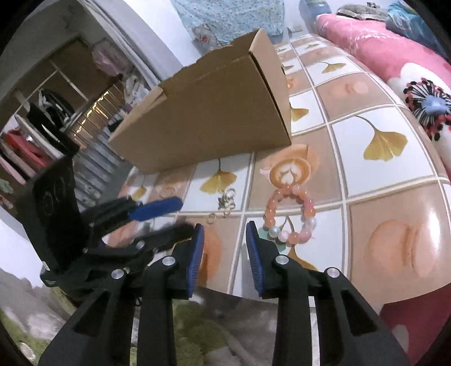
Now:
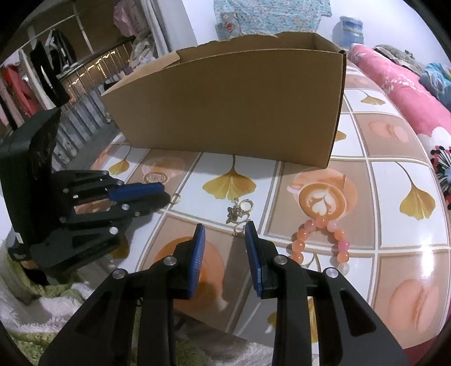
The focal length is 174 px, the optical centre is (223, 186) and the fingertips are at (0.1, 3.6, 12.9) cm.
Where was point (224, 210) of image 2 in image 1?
[216, 201]
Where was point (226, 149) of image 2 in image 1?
[211, 155]
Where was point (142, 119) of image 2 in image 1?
[145, 151]
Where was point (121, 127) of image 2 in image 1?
[132, 161]
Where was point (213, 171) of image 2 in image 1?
[206, 175]
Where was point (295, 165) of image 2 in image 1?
[265, 151]
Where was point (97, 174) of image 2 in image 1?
[116, 202]
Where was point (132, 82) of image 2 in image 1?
[131, 124]
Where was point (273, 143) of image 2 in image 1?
[240, 139]
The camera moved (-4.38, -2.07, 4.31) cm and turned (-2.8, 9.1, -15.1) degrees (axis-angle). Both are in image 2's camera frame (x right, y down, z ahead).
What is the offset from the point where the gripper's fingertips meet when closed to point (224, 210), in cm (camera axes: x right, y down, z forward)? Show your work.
In image 1: (216, 201)
Lens distortion: small
Corrected for the turn = (216, 201) rotated by (2.8, -9.1, 15.1) degrees = (186, 187)
Parallax in x = 186 - 224 = -38 px
Pixels from centre = 186 - 223 = -37 px
Depth = (focal length * move right - pixels from centre * move ahead) / parallax = (174 * (-4.38) - (-37) * 4.31) / (-38) = (-762.12 - (-159.47)) / (-38) = -602.65 / (-38) = 15.9 cm
Right of the camera = (x - centre x) * depth / focal length = (224 - 223) * 15.9 / 174 = 0.1 cm
Down from the camera = (y - centre y) * depth / focal length = (210 - 186) * 15.9 / 174 = 2.2 cm
Offset = (right, down, depth) - fingertips = (0.1, 2.2, 15.9) - (0.1, 3.6, 12.9) = (0.0, -1.4, 3.0) cm
Is that point where the fingertips would close? no
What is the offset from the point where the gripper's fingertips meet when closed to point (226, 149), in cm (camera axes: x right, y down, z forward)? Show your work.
In image 1: (211, 155)
Lens distortion: small
Corrected for the turn = (211, 155) rotated by (2.8, -9.1, 15.1) degrees = (193, 140)
Parallax in x = 193 - 226 = -33 px
Pixels from centre = 193 - 223 = -30 px
Depth = (focal length * move right - pixels from centre * move ahead) / parallax = (174 * (-4.38) - (-30) * 4.31) / (-33) = (-762.12 - (-129.3)) / (-33) = -632.82 / (-33) = 19.2 cm
Right of the camera = (x - centre x) * depth / focal length = (226 - 223) * 19.2 / 174 = 0.3 cm
Down from the camera = (y - centre y) * depth / focal length = (149 - 186) * 19.2 / 174 = -4.1 cm
Offset = (right, down, depth) - fingertips = (0.3, -4.1, 19.2) - (0.1, 3.6, 12.9) = (0.2, -7.7, 6.3) cm
Is that point where the fingertips would close? no
